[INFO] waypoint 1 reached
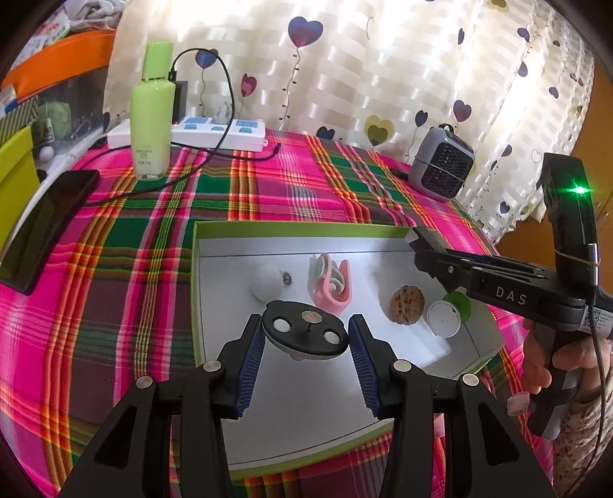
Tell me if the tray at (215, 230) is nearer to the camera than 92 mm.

no

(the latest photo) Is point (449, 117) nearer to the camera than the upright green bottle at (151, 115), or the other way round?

the upright green bottle at (151, 115)

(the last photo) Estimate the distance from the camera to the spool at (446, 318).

170 mm

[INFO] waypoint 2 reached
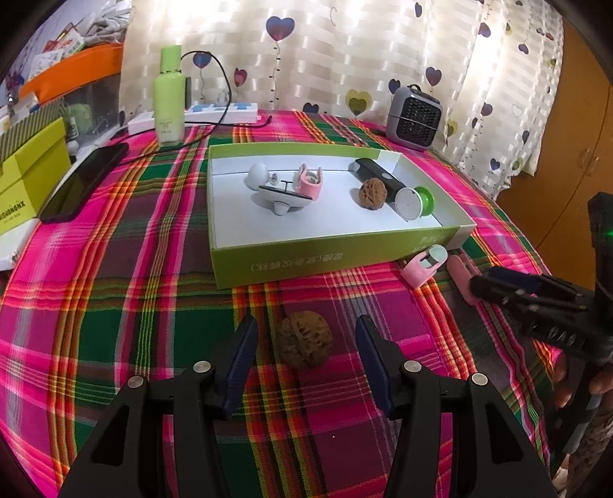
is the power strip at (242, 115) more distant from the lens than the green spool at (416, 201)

yes

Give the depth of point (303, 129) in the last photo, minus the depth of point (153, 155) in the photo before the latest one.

188 mm

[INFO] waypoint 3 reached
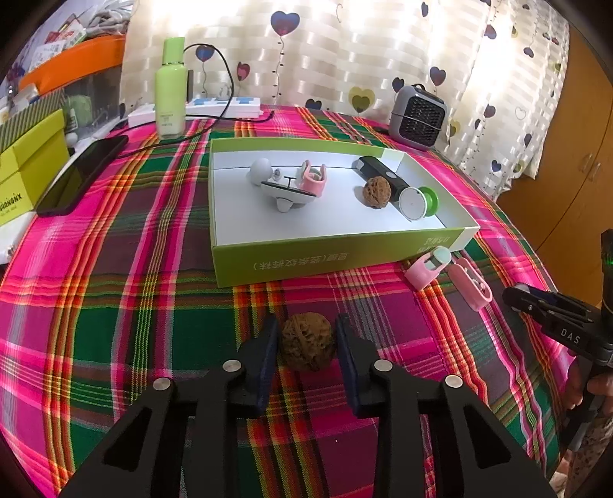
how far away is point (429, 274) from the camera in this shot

153 mm

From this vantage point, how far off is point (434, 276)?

153 mm

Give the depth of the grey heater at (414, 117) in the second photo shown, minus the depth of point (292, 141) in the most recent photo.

159 mm

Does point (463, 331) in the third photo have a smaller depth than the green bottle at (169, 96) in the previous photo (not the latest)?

yes

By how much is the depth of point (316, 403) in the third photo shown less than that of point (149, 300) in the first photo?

28 mm

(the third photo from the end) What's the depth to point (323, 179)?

306 mm

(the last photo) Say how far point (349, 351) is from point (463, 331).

123 mm

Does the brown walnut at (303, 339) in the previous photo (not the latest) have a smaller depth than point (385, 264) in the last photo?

yes

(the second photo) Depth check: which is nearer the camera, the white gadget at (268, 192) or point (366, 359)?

point (366, 359)

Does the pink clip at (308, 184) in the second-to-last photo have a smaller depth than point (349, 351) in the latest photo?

no

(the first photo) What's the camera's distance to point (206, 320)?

137 mm

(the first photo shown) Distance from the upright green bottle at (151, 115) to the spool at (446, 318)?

328 mm

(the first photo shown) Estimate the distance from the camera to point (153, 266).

150 mm

